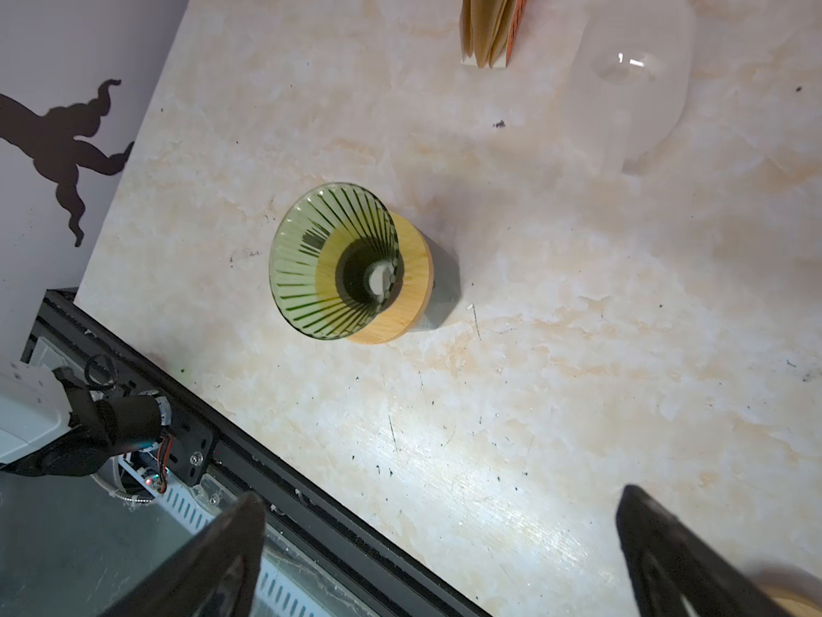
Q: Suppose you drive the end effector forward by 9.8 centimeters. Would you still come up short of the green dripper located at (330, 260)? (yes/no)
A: Yes
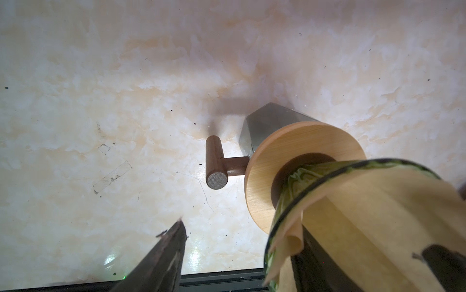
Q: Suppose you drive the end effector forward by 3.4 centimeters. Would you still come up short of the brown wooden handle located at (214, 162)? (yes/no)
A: Yes
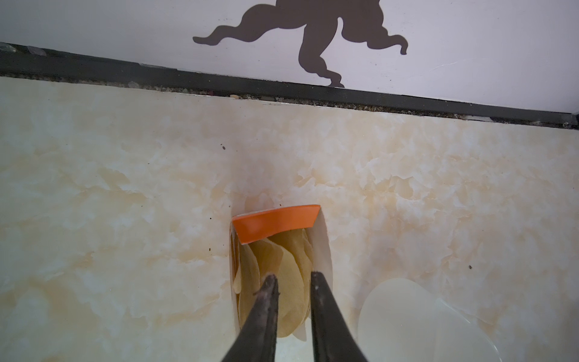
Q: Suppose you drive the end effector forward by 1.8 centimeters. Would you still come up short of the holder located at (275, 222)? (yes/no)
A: Yes
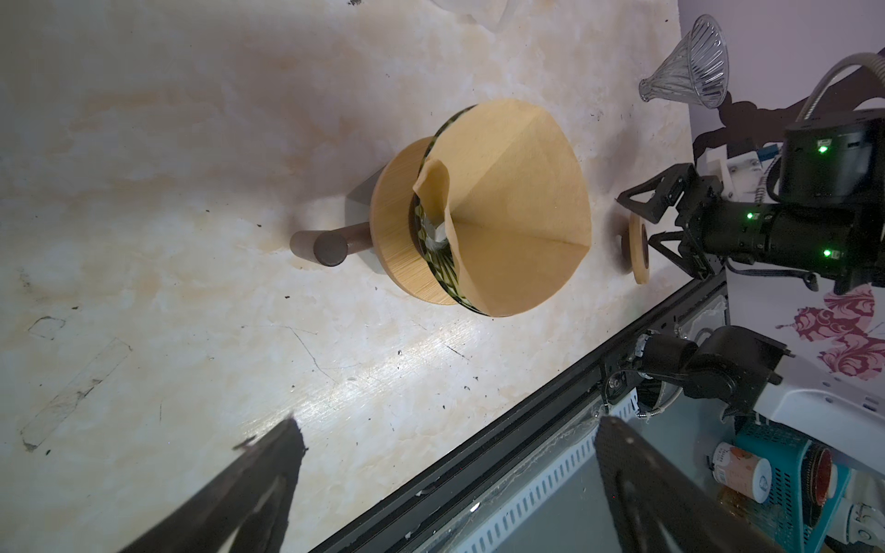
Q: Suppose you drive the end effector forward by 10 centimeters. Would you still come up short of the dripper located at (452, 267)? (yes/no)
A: No
